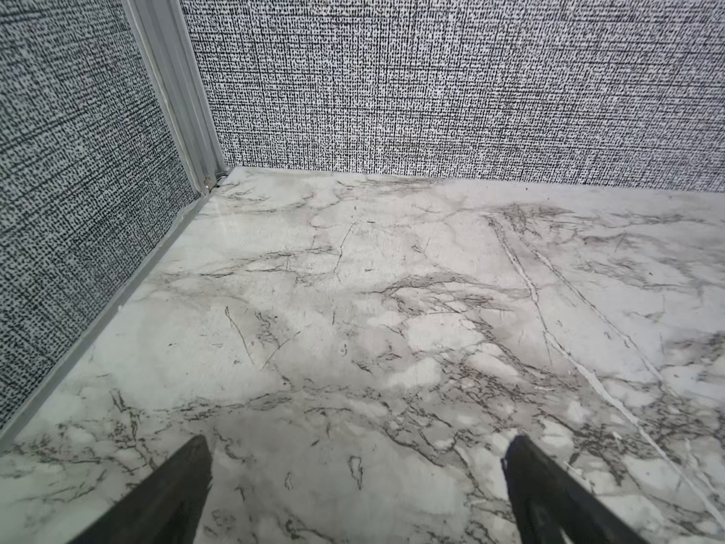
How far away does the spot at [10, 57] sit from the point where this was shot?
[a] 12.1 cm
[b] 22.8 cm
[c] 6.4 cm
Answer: b
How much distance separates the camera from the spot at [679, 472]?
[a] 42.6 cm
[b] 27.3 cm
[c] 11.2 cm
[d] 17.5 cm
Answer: d
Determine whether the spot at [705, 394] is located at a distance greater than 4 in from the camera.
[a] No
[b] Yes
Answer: b
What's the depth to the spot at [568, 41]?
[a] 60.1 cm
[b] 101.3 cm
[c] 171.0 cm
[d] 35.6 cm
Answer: d
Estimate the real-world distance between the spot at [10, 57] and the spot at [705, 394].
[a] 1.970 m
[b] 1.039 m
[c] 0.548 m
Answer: c
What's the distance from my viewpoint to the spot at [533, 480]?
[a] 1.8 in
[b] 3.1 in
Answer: b
